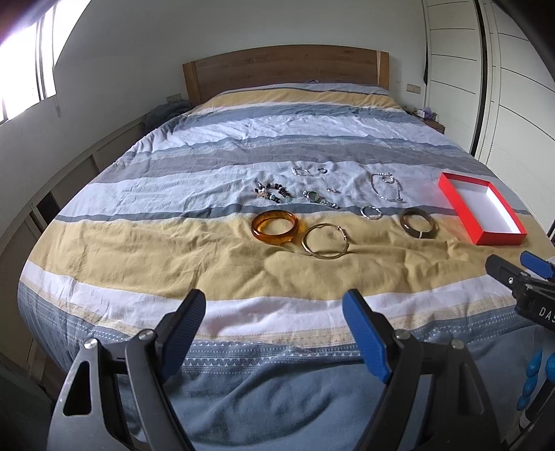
Verify: the surface at (342, 71) has smaller depth from the camera than the bed at (139, 264).
1. No
2. Yes
-> 1. No
Work out which of the surface at (263, 290) and the surface at (215, 368) is closer to the camera.
1. the surface at (215, 368)
2. the surface at (263, 290)
-> 1. the surface at (215, 368)
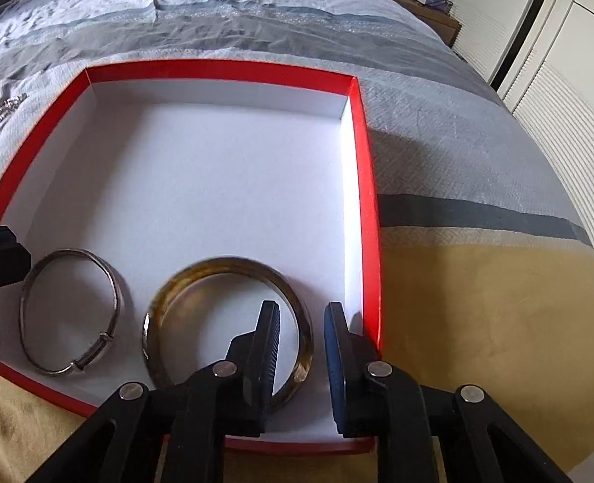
Verify: the surface at (279, 352) has smaller depth from the camera than the surface at (63, 127).
1. Yes
2. No
-> 1. Yes
Work out which of the red tray at (363, 172) and the surface at (494, 207) is closer to the camera.
1. the red tray at (363, 172)
2. the surface at (494, 207)
-> 1. the red tray at (363, 172)
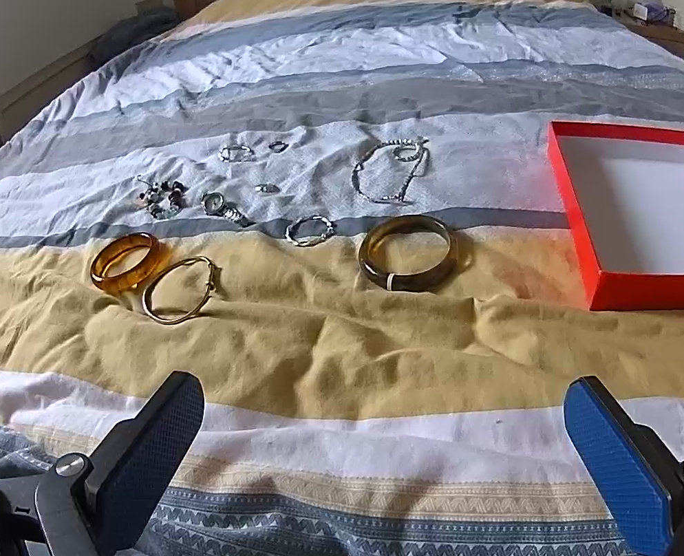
Verify: the surface at (167, 287) has smaller depth from the camera than the surface at (551, 16).
1. Yes
2. No
-> 1. Yes
Work out which of the surface at (609, 89) and the surface at (557, 375) is closer to the camera.
1. the surface at (557, 375)
2. the surface at (609, 89)
-> 1. the surface at (557, 375)
